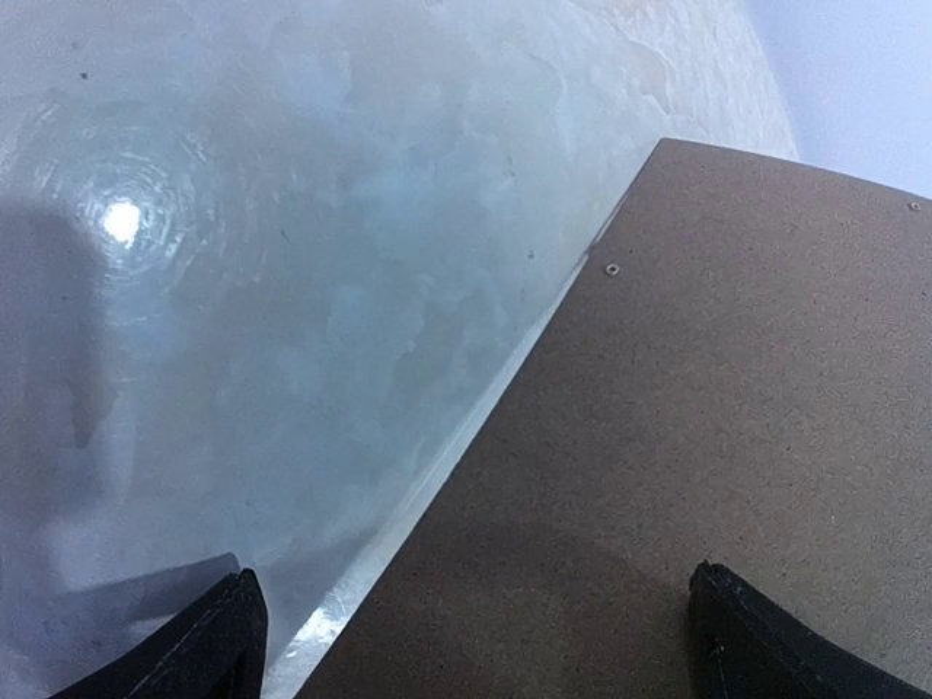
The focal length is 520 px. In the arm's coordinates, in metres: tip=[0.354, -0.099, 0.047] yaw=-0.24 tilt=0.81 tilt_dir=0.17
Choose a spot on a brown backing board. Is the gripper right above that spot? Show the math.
Brown backing board: at (720, 399)
Going straight down, the gripper lands at: (363, 535)
Offset right in the picture ≈ 0.064 m
Offset up in the picture ≈ 0.033 m
Picture right, in the arm's axes = (cos(yaw), sin(yaw)) = (cos(-0.24), sin(-0.24)) = (0.971, -0.238)
Picture up, in the arm's axes = (-sin(yaw), cos(yaw)) = (0.238, 0.971)
Move = offset right × picture right + offset up × picture up = 0.064 × (0.971, -0.238) + 0.033 × (0.238, 0.971) = (0.070, 0.017) m
Goal = tip + move = (0.354, -0.099) + (0.070, 0.017) = (0.424, -0.082) m
Distance to move = √(0.070² + 0.017²) = 0.072 m
Lined up (within 0.02 m)? 0.072 ≥ 0.02, so no
